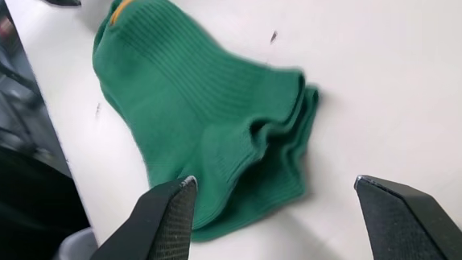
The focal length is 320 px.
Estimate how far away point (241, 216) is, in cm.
14.3
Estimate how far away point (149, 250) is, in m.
0.061
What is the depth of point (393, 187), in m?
0.084
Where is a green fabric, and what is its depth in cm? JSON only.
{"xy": [222, 118], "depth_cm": 17.1}
